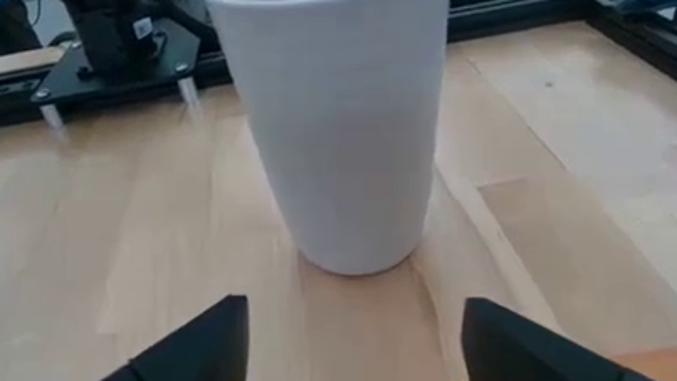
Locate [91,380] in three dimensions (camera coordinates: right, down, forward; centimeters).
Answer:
(-9.8, 7.5, 20.7)

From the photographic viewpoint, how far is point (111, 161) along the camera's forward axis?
35.4 centimetres

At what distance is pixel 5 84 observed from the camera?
1.389ft

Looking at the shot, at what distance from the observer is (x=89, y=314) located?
238 mm

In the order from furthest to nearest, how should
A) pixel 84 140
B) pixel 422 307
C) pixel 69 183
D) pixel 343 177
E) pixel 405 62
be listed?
pixel 84 140
pixel 69 183
pixel 422 307
pixel 343 177
pixel 405 62

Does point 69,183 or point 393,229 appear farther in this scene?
point 69,183

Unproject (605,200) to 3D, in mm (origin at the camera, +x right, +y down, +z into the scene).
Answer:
(124, 5, 260)

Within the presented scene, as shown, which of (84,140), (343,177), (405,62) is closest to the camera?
(405,62)

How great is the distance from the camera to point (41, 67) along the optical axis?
1.542 ft

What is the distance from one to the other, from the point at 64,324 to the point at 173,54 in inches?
9.99

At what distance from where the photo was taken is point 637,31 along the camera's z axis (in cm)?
37.5

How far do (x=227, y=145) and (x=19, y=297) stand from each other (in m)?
0.153

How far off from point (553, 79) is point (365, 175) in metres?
0.223

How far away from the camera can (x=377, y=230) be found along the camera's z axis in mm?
219

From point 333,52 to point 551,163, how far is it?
0.170 m

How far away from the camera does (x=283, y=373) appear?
7.89 inches

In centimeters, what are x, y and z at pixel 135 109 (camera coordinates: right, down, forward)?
(-15.7, -6.2, 41.7)

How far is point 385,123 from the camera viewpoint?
18.6 cm

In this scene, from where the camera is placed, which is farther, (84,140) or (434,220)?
(84,140)

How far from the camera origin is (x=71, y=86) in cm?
40.7

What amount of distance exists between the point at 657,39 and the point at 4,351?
1.334 ft

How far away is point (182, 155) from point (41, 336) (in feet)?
0.490

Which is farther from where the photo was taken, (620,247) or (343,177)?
(620,247)
